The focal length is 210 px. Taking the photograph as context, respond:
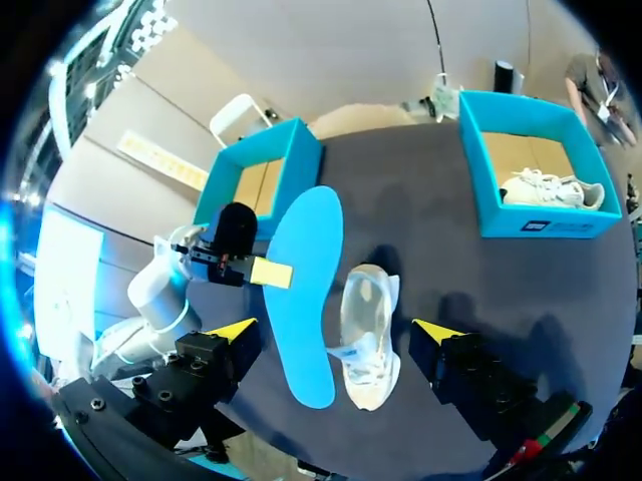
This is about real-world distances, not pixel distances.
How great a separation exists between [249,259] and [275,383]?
43.4cm

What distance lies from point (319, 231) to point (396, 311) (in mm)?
275

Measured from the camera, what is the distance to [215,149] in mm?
1966

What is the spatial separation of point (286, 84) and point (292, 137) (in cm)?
129.8

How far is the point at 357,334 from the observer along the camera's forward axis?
334 millimetres

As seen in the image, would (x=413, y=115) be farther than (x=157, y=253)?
Yes

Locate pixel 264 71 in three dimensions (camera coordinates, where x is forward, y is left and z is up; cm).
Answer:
(110.2, 52.9, 130.2)

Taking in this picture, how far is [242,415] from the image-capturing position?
18.41 inches

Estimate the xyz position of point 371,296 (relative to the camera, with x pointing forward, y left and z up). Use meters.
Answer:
(0.365, -0.064, -0.088)

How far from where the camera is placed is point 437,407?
0.297m

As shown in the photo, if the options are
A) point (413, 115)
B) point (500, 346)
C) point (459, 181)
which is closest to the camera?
point (500, 346)

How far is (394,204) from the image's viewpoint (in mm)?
460

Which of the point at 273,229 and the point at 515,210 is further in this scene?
the point at 273,229

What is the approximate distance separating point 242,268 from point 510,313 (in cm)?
46.3

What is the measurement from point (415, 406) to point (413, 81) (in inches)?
72.61

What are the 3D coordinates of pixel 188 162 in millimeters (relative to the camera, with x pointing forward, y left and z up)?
(1652, 1507, 856)

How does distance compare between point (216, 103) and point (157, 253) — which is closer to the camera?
point (157, 253)

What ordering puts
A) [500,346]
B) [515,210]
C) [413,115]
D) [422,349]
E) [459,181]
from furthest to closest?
[413,115], [459,181], [500,346], [515,210], [422,349]

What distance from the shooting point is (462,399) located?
0.047 metres

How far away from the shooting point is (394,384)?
1.095 ft

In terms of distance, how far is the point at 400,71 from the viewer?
42.87 inches

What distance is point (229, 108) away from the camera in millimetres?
1196

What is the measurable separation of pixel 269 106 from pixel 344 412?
2.015 m
